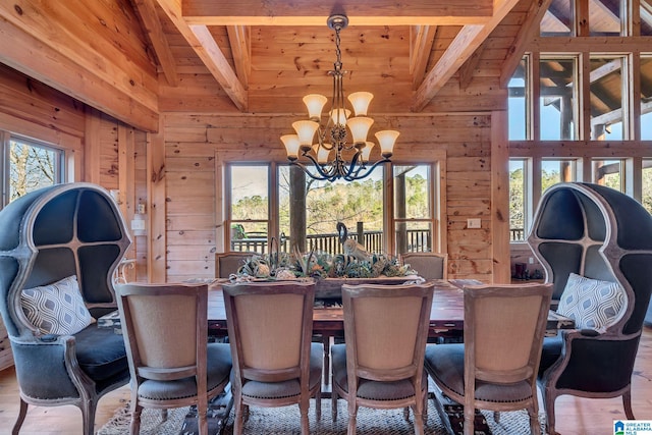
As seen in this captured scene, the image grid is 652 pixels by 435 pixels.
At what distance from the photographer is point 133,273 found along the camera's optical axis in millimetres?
4090

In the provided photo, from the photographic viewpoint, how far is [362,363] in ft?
5.49

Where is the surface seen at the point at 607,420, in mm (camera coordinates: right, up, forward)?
(1926, -1386, 2184)

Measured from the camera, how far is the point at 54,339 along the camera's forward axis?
1858 millimetres

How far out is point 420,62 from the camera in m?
3.83

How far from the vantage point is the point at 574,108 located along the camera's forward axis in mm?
4812

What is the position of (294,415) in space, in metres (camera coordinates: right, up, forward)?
(-0.22, -1.41, 2.28)

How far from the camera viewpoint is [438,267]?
316 cm

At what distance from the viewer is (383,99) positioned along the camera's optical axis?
4.16 metres

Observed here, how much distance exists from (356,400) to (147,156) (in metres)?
3.86

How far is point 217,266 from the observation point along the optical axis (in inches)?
125

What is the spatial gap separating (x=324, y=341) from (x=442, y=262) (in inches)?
55.6

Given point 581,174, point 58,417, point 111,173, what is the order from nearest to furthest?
point 58,417 < point 111,173 < point 581,174

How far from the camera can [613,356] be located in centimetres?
193

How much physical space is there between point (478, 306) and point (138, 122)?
13.0 ft

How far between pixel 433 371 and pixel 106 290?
2.61 meters

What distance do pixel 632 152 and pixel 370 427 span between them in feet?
17.9

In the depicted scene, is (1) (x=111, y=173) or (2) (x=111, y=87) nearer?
(2) (x=111, y=87)

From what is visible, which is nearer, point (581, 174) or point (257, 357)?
point (257, 357)

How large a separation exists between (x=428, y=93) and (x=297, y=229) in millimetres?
2306

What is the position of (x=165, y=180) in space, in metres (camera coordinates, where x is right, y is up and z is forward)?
(-2.08, 0.48, 4.15)

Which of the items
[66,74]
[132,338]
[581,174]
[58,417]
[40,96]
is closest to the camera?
[132,338]

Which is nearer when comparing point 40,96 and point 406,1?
point 406,1
